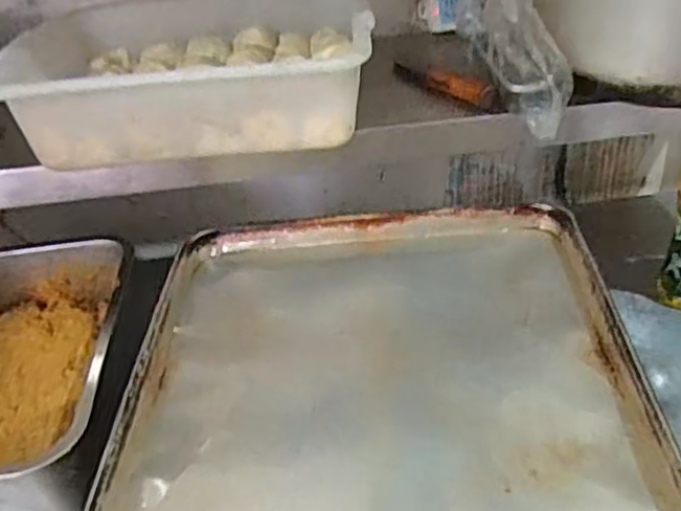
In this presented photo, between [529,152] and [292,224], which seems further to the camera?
[529,152]

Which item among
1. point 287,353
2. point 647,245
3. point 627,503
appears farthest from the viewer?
point 647,245

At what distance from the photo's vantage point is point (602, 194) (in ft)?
3.638

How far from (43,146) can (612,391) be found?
0.557m

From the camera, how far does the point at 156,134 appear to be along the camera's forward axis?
64.5 cm

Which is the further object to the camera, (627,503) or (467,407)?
(467,407)

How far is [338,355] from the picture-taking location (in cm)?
59.1

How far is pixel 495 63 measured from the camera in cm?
71.3

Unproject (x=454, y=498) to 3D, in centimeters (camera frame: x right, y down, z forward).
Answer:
(7.9, 17.0, 46.5)

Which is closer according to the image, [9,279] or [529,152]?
[9,279]

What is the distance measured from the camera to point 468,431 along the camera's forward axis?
51.0cm

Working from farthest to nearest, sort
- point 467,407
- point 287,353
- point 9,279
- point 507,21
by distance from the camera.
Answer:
1. point 9,279
2. point 507,21
3. point 287,353
4. point 467,407

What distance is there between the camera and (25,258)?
895 mm

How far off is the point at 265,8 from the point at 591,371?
1.850 feet

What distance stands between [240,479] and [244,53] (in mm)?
476

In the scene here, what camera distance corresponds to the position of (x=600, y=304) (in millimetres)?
588

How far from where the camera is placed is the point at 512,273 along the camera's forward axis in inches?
26.40

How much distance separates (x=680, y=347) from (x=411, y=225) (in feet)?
1.248

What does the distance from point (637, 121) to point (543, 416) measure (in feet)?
2.289

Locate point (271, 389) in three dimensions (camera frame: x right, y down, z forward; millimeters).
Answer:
(-56, 110, 568)

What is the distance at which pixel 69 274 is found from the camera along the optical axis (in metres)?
0.897

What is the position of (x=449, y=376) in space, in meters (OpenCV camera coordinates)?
(0.091, 0.101, 0.560)

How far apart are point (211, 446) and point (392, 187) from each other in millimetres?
637
